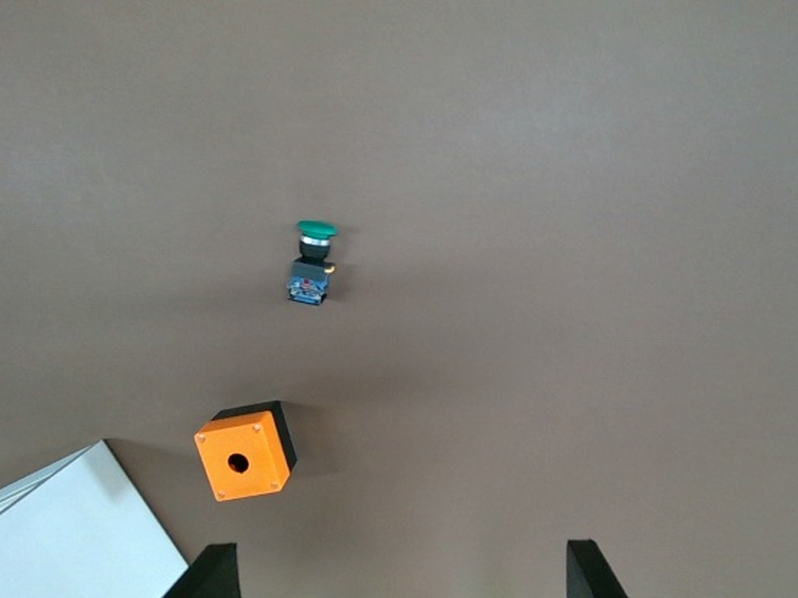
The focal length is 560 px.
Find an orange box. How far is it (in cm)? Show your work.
Position in the image: (245, 450)
Opposite edges: (203, 464), (290, 439)
Span in the image = √((290 - 203)² + (464 - 439)²) = 91 px
True span ≈ 9.1 cm
Depth = focal length × true span / span in the image = 560 × 9.1 / 91 = 56.0 cm
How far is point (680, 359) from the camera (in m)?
0.588
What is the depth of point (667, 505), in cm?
63.6
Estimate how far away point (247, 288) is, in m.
0.581
